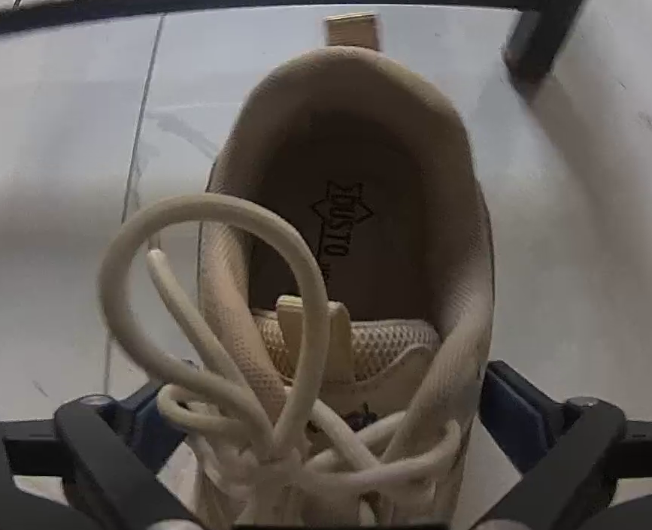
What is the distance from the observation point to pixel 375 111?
4.78 inches

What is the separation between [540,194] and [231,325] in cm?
17.7

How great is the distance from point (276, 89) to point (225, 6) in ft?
0.39

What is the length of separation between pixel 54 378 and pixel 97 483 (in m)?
0.17

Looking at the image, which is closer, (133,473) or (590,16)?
(133,473)

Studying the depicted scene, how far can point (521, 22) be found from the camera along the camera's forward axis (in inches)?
9.39

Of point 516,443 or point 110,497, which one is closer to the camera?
point 110,497

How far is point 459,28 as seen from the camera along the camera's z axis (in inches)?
10.71

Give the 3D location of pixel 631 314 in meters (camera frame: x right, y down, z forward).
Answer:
(0.135, 0.023, 0.223)

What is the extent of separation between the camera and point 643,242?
23.4 centimetres

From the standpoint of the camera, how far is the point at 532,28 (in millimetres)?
228

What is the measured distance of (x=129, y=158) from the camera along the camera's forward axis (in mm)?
245

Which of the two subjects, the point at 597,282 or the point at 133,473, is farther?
the point at 597,282

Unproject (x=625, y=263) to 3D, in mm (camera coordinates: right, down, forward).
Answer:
(136, 0, 231)

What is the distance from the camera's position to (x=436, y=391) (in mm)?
111

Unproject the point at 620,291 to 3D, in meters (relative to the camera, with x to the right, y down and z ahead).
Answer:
(0.131, 0.013, 0.227)

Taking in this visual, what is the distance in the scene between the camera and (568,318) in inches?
8.77

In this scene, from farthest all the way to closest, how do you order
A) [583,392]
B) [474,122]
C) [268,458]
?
[474,122] > [583,392] > [268,458]

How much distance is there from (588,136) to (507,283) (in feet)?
0.30

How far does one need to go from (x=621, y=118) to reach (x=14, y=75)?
1.066ft

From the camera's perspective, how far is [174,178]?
9.50 inches

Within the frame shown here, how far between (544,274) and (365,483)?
0.16 meters

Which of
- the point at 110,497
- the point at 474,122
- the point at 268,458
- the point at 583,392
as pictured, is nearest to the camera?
the point at 110,497
